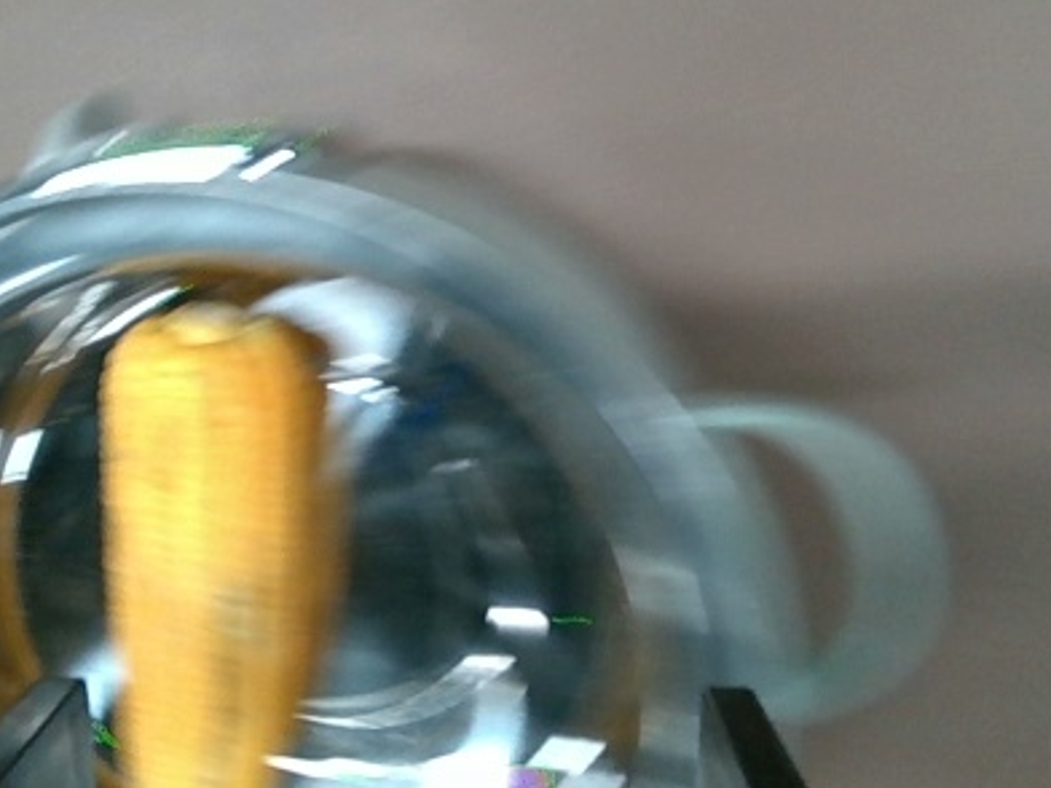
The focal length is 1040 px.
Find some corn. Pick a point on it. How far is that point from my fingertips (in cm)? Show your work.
Where the fingertips would meet: pixel (405, 711), depth ≈ 16.4 cm
Corn: pixel (218, 518), depth ≈ 23.8 cm
Ahead = object depth - fingertip depth = 23.8 - 16.4 = 7.4 cm
Right of the fingertips ≈ -4.8 cm
Down from the fingertips ≈ -1.7 cm
Total distance = √(ahead² + right² + down²) = √(7.4² + (-4.8)² + (-1.7)²) = 9.0 cm
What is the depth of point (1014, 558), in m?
0.325
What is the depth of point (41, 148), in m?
0.342
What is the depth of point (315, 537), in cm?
24.9
